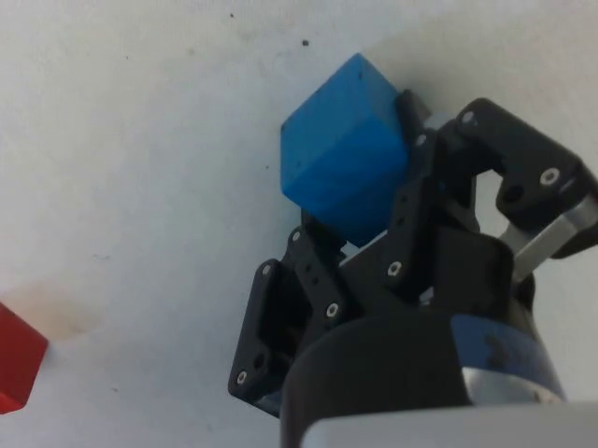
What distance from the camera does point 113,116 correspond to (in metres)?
0.260

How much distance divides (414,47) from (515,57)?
0.144 feet

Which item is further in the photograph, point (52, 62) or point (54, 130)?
point (54, 130)

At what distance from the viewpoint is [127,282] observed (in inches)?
13.28

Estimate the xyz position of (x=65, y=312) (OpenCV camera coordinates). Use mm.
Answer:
(-146, 48, 355)

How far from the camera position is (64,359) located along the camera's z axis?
0.389 m

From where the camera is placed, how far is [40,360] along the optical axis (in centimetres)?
36.3

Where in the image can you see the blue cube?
(341, 159)

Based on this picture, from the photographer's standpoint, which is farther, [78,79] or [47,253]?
[47,253]

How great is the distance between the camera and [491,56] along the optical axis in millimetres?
243

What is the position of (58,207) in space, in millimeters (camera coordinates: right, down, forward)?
(-126, -14, 297)

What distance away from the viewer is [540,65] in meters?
0.247

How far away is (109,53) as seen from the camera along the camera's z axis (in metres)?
0.240

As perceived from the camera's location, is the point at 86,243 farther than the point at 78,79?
Yes

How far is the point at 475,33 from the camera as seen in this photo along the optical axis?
23.6 cm

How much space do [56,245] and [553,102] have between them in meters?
0.264

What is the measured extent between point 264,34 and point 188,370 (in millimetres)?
252
